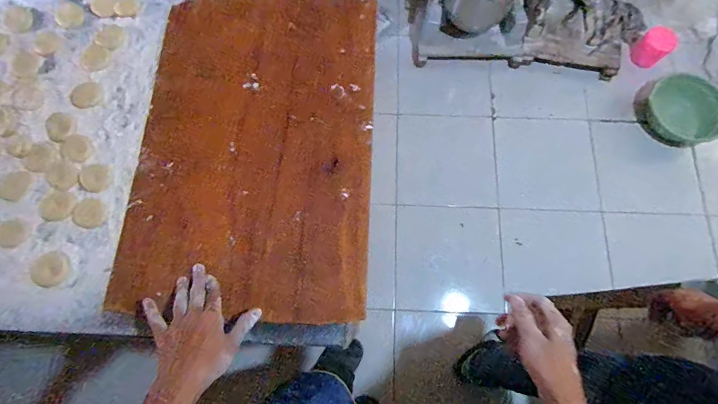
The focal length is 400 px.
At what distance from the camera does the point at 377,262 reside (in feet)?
4.749

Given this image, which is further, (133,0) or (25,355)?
(133,0)

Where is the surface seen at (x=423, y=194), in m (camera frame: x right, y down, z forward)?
(0.250, -0.027, 1.527)

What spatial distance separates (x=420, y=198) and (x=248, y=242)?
101.2 centimetres

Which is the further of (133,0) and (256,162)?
(133,0)

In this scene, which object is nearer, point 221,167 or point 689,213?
point 221,167

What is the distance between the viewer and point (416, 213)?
1521 millimetres

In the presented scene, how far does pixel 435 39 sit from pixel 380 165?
0.574m

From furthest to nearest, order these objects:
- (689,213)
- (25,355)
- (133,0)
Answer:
(689,213) → (133,0) → (25,355)

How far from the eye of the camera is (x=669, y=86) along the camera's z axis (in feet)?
4.980

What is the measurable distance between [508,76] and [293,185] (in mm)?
1363

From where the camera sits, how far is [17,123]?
62.9cm

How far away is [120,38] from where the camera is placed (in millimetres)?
689

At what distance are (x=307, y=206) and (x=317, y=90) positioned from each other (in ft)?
0.646

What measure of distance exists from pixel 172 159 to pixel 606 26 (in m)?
1.712

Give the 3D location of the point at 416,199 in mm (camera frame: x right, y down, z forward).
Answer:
(221, -10, 1522)

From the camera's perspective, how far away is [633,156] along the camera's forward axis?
155.5cm

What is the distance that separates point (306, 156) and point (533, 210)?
1.133 metres

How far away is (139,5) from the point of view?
0.718m

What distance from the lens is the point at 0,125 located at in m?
0.629

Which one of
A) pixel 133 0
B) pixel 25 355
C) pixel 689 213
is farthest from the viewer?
pixel 689 213

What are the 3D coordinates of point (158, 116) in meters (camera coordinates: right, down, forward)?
(-0.332, -0.142, 0.657)

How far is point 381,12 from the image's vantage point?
1.775 m
